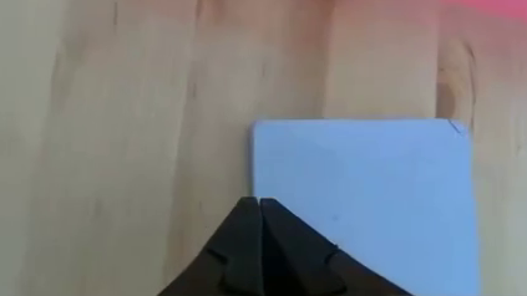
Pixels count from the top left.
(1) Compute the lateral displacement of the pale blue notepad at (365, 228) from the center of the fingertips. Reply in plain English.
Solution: 1.5 inches to the right, approximately.
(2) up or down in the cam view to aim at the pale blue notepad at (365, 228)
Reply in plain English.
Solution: The answer is down.
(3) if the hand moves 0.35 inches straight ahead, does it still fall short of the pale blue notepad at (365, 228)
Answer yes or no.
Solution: yes
